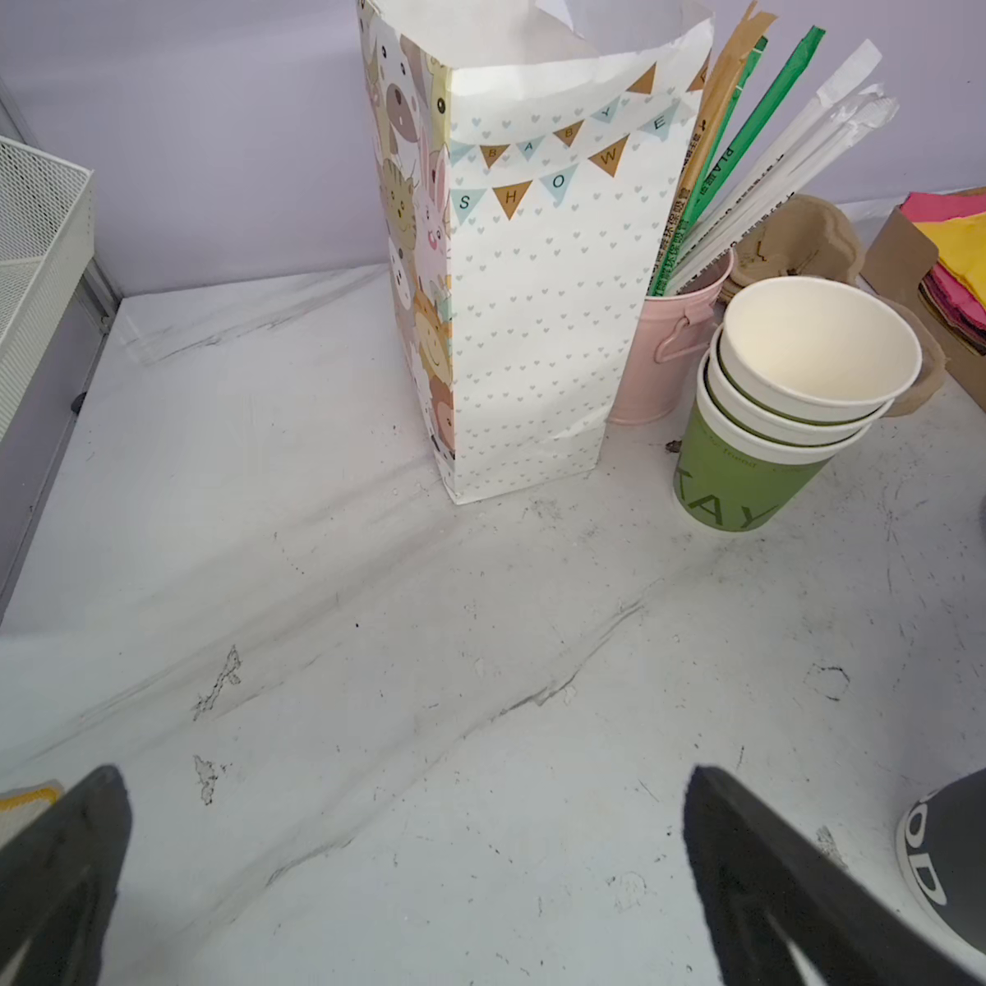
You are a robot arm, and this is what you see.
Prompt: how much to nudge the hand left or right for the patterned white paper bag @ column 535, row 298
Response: The lateral shift required before the jaws line up with the patterned white paper bag @ column 535, row 298 is 6.9 cm to the right.

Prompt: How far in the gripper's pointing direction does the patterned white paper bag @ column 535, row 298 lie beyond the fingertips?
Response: In the gripper's forward direction, the gap from the tips to the patterned white paper bag @ column 535, row 298 measures 24.1 cm.

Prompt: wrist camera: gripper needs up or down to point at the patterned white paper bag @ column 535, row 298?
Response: Pointing the TCP at the patterned white paper bag @ column 535, row 298 means moving it in the image up.

